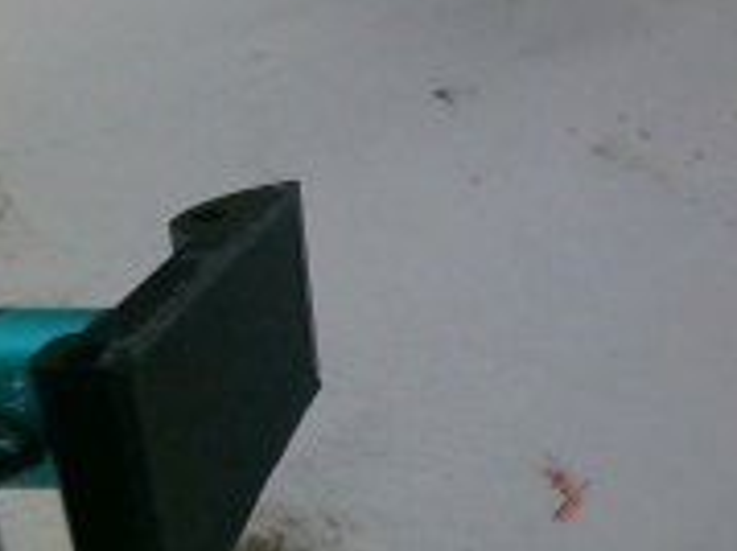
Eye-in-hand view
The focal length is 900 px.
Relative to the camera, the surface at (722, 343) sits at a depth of 6.9 inches.
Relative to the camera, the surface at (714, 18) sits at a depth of 11.8 inches.
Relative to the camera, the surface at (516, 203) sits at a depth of 8.5 inches.
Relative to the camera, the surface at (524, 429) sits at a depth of 6.4 inches.
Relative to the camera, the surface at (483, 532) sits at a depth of 5.7 inches.
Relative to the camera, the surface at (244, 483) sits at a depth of 3.6 inches.
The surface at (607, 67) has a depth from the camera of 10.6 inches.
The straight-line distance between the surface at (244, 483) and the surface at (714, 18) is 10.7 inches.
